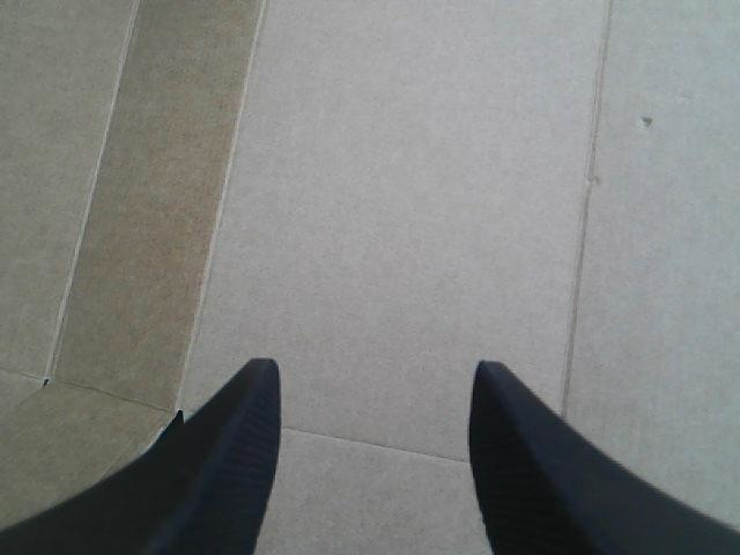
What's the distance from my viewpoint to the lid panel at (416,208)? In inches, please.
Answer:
Approx. 12.0 inches.
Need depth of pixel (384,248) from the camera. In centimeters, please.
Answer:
Approx. 30.2 centimeters.
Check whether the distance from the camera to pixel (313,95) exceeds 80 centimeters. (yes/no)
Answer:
No.
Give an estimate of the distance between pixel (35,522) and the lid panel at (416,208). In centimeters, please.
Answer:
Approx. 25.3 centimeters.
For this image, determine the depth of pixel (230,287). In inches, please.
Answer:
Approx. 12.1 inches.
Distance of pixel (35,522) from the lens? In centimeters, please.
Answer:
Approx. 6.4 centimeters.
